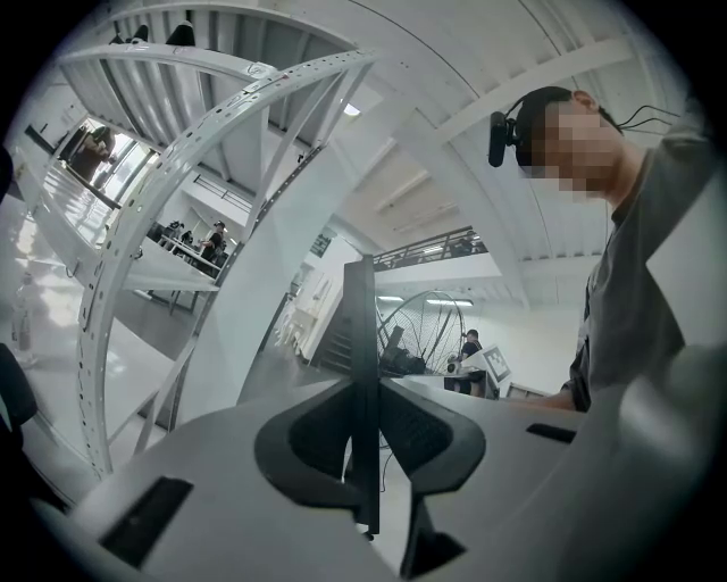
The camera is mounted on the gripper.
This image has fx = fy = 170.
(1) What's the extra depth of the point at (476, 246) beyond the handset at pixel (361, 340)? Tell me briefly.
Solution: Roughly 273.0 cm farther from the camera.
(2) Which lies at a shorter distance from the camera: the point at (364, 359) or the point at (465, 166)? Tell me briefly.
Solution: The point at (364, 359) is in front.
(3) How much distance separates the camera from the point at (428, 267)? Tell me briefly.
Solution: 338.2 cm, roughly.
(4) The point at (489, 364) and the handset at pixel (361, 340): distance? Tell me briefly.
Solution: Around 25.3 cm.
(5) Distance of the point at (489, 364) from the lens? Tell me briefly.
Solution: That's 22.8 cm.
